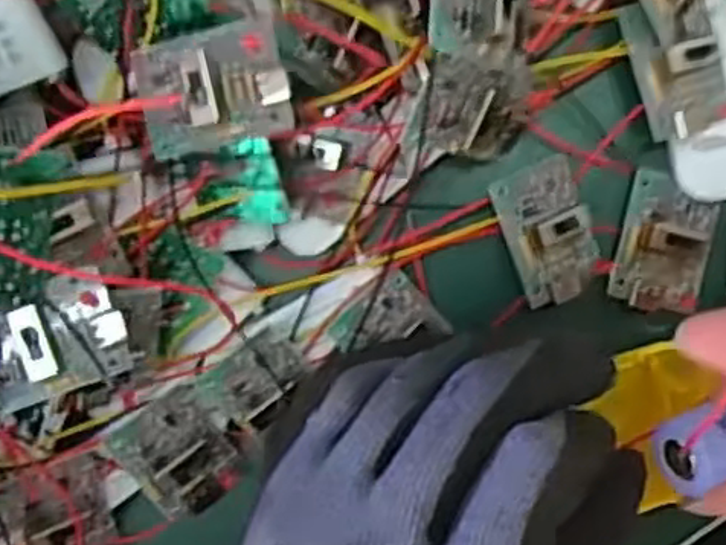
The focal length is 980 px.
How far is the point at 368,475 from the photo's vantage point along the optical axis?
21.4 cm

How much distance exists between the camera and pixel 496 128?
250 millimetres

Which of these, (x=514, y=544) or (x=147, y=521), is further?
(x=147, y=521)

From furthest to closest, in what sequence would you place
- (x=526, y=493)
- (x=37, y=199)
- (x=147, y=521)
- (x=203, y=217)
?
(x=147, y=521), (x=203, y=217), (x=37, y=199), (x=526, y=493)

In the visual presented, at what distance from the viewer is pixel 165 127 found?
23.2 cm

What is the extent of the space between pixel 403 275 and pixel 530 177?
0.043 m

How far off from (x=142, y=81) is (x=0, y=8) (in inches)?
1.39

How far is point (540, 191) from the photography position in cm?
25.9

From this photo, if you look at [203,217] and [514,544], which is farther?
[203,217]

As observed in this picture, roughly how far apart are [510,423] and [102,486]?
124mm

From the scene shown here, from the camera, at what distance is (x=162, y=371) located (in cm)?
26.3

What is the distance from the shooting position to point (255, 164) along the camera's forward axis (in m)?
0.242

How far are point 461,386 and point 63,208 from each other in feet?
0.327

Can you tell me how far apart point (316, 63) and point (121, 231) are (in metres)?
0.064

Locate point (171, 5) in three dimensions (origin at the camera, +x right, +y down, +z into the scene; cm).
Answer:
(-4.3, -6.0, 22.6)

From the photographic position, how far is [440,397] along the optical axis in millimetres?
211

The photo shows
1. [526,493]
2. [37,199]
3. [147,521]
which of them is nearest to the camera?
[526,493]

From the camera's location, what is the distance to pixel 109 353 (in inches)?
9.01

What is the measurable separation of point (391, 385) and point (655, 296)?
0.085 metres

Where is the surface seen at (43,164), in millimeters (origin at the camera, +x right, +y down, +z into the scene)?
(-69, -23, 216)

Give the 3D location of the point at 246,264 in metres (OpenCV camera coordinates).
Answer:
(-0.032, -0.002, 0.273)

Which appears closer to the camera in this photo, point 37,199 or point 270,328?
point 37,199

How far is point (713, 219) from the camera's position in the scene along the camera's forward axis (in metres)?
0.264
